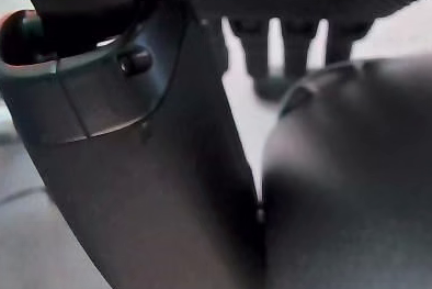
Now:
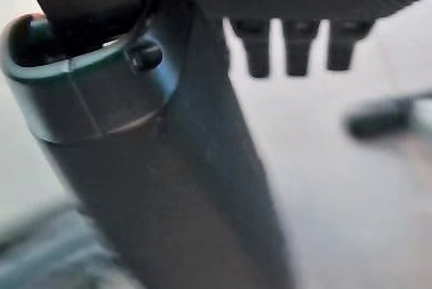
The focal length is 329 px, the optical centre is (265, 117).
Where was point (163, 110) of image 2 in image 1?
on the gripper
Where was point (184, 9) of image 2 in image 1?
on the gripper
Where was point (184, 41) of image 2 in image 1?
on the gripper
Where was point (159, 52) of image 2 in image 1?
on the gripper
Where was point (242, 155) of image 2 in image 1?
on the gripper
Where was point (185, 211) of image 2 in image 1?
on the gripper
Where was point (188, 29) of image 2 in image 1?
on the gripper
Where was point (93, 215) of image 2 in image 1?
on the gripper
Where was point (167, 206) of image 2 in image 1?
on the gripper
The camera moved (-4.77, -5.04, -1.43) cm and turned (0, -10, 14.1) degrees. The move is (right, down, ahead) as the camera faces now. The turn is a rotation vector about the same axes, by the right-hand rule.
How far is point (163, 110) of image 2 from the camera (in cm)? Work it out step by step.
In image 1: it moves with the camera, so can't triangulate
Depth by eye ≈ 5.8 cm
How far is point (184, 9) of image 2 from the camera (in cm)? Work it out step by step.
In image 1: it moves with the camera, so can't triangulate
Depth by eye ≈ 6.3 cm
